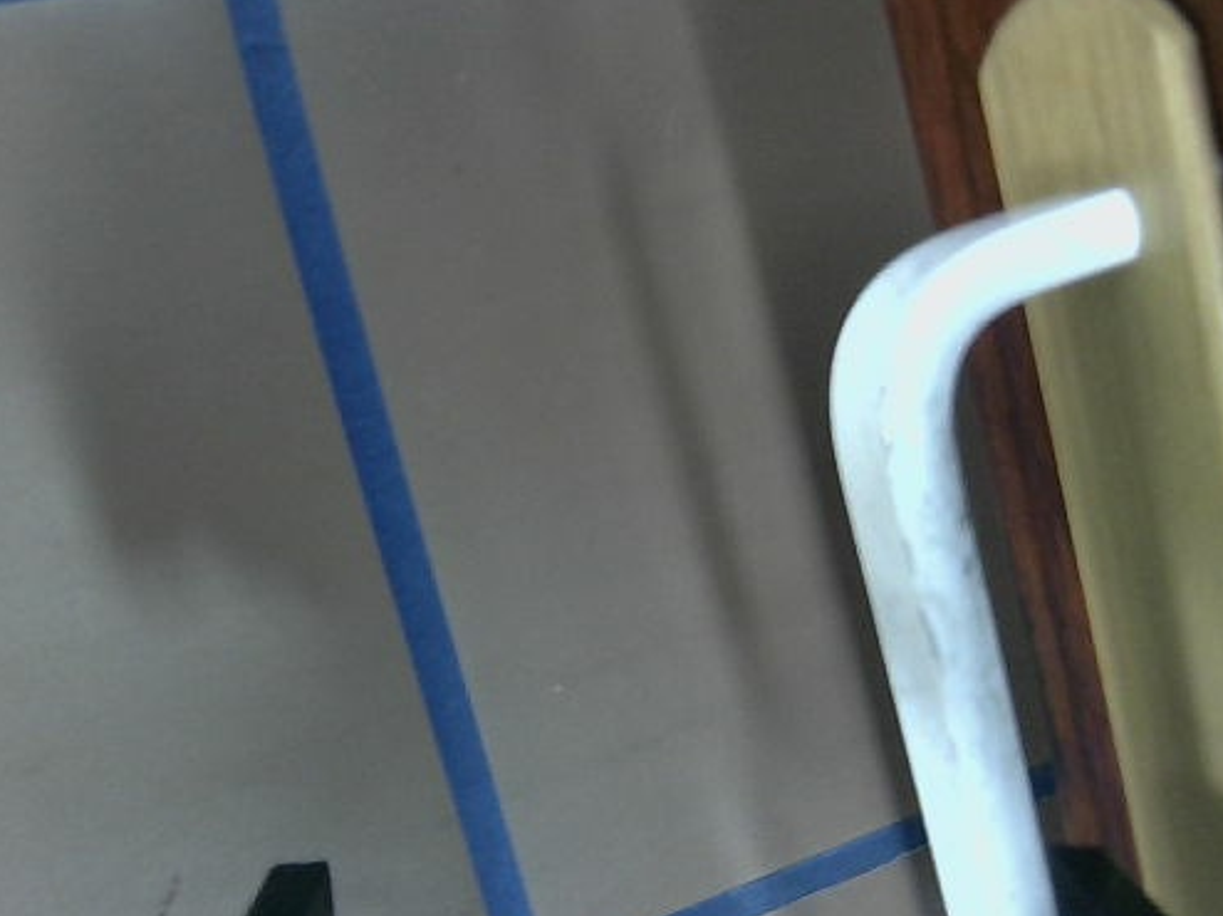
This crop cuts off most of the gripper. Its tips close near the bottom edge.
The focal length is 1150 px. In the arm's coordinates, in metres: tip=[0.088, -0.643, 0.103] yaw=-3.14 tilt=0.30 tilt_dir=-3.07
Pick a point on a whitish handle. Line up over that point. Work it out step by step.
Whitish handle: at (927, 617)
Where the gripper would land: (505, 682)
Gap right in the picture ≈ 0.020 m
Gap up in the picture ≈ 0.042 m
Picture right, in the arm's axes = (cos(yaw), sin(yaw)) = (cos(-3.14), sin(-3.14)) = (-1.000, -0.002)
Picture up, in the arm's axes = (-sin(yaw), cos(yaw)) = (0.002, -1.000)
Move = gap right · picture right + gap up · picture up = 0.020 · (-1.000, -0.002) + 0.042 · (0.002, -1.000) = (-0.020, -0.042) m
Goal = tip + move = (0.088, -0.643) + (-0.020, -0.042) = (0.068, -0.685) m
Length of the move = √((-0.020)² + (-0.042)²) = 0.047 m
Lined up to begin with (within 0.02 m)? 0.047 ≥ 0.02, so no
